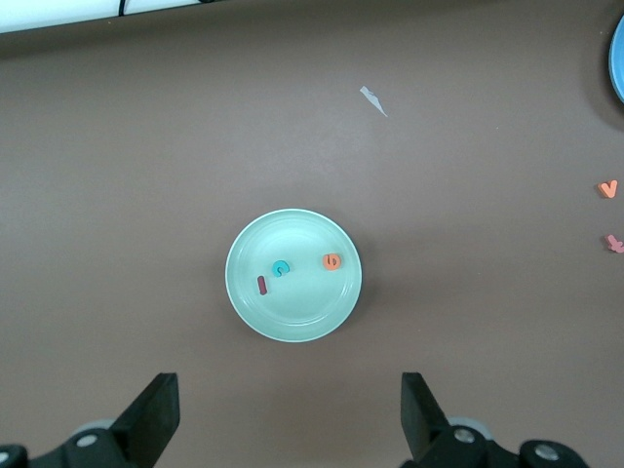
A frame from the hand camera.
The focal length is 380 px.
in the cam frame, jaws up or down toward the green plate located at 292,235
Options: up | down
up
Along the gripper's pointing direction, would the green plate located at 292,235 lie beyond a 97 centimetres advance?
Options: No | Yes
No
